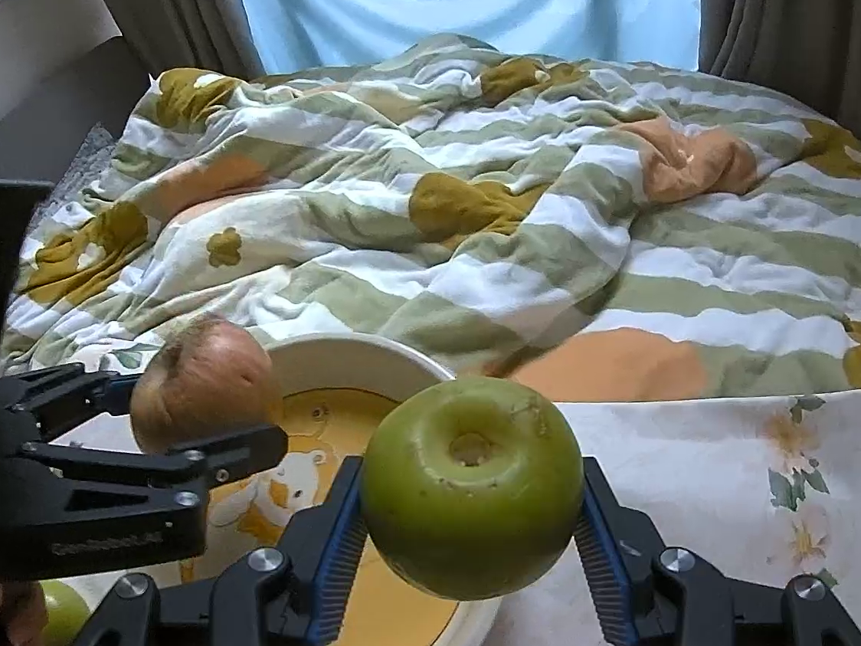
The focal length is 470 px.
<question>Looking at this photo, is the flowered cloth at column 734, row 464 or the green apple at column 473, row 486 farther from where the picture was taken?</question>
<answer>flowered cloth</answer>
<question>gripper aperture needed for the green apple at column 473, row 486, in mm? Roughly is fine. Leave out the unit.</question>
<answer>48</answer>
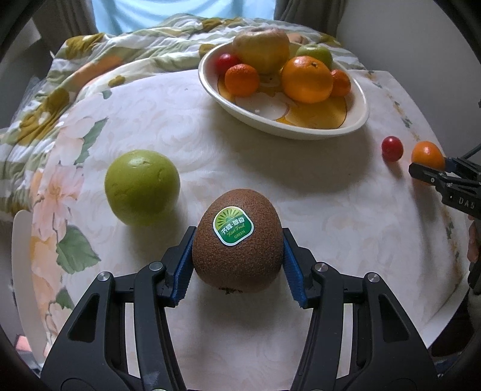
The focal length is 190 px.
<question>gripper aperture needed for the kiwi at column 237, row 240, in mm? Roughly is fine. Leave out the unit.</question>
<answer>48</answer>
